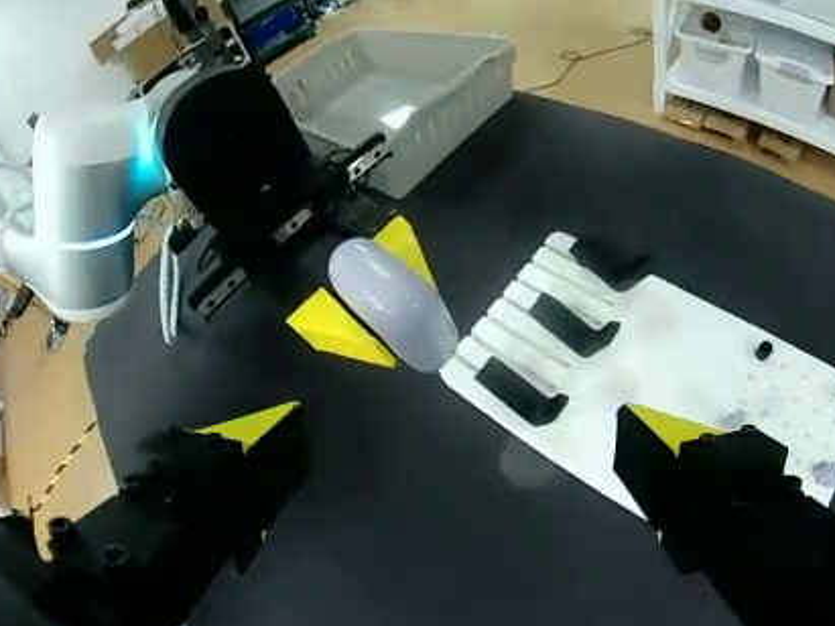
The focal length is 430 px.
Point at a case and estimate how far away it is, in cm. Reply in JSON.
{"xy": [393, 303], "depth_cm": 13.4}
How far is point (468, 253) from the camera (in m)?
0.381
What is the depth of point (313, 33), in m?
3.353
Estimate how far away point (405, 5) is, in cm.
317.2
